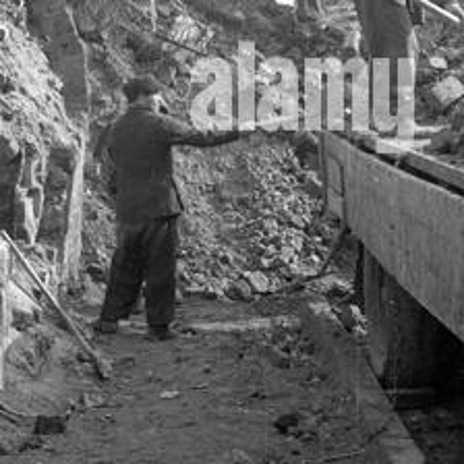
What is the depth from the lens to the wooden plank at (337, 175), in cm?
627.9
